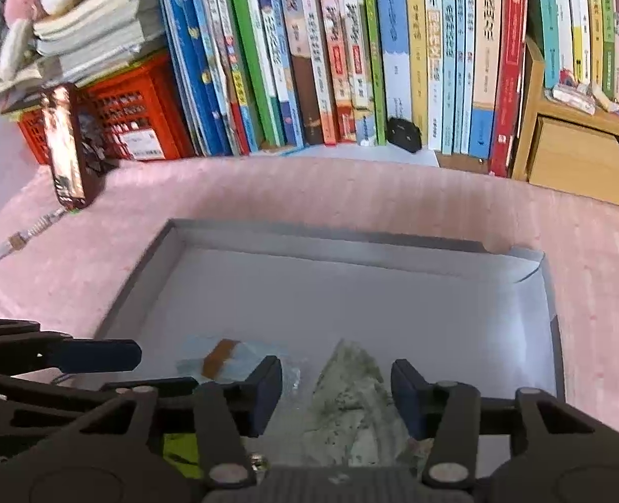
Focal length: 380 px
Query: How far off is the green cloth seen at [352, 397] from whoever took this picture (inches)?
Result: roughly 7 in
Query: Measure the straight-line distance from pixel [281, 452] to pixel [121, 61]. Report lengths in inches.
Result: roughly 15 in
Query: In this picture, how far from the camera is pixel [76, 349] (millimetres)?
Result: roughly 170 mm
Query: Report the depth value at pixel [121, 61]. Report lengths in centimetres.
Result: roughly 32 cm
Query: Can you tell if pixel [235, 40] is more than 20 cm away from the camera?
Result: yes
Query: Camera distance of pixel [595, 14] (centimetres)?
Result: roughly 22 cm
